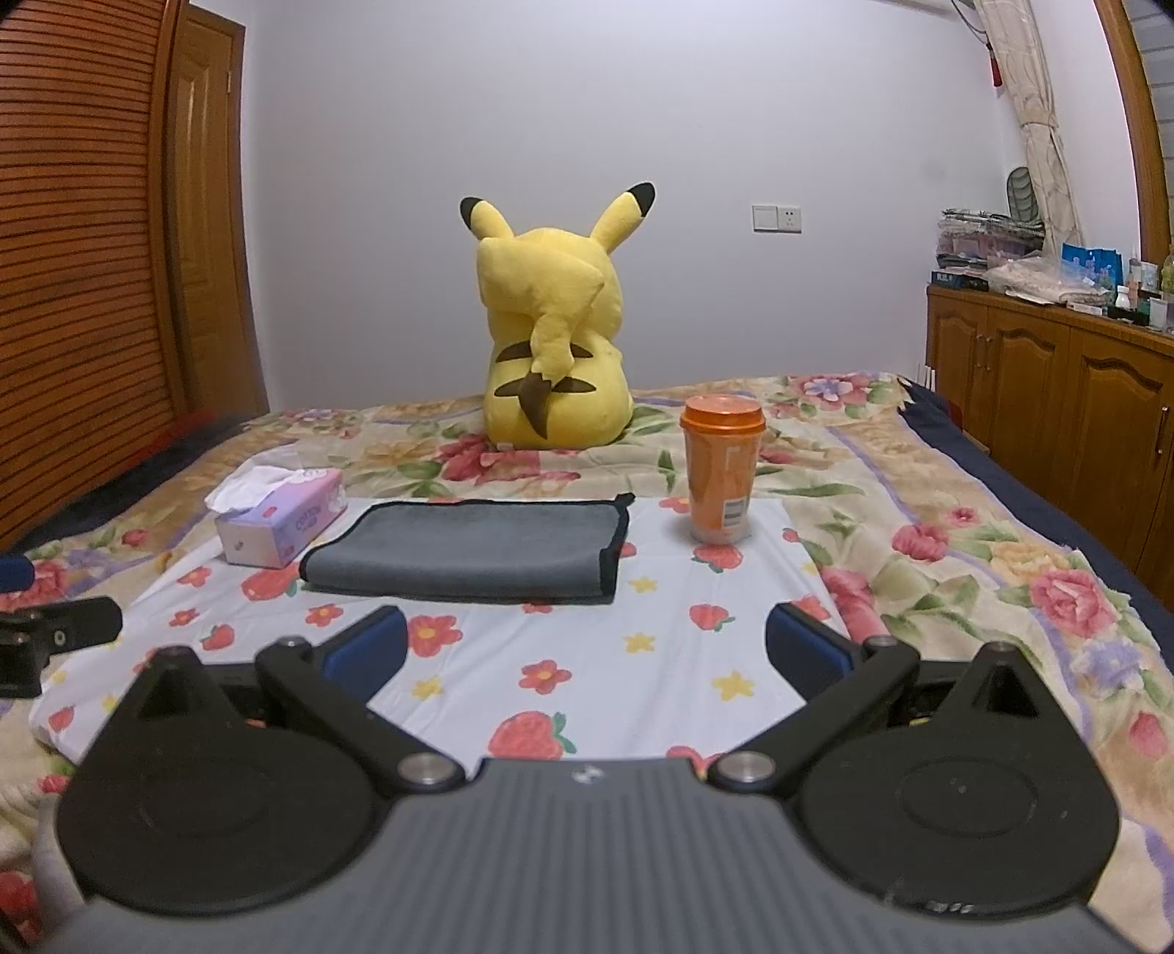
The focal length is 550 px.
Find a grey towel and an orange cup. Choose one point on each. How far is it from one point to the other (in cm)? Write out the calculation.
Grey towel: at (478, 551), depth ≈ 51.0 cm
Orange cup: at (723, 428), depth ≈ 47.7 cm
Gap in the image plane ≈ 25.3 cm
Depth gap = 51.0 − 47.7 = 3.3 cm
Distance = √(gap in the image plane² + depth gap²) = √(25.3² + 3.3²) = 25.5 cm
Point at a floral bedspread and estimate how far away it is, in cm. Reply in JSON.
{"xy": [915, 551], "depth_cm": 51.4}
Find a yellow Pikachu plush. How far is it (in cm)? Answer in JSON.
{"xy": [556, 389], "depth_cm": 81.4}
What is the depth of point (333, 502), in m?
0.61
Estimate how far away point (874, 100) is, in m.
1.37
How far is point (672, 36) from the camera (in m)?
1.37
